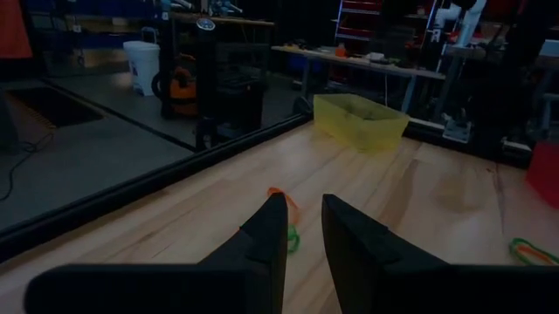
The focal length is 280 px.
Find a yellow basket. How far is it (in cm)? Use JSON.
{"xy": [368, 126], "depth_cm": 53.4}
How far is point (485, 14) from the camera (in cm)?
208.8
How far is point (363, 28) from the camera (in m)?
3.14
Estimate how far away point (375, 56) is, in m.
2.57
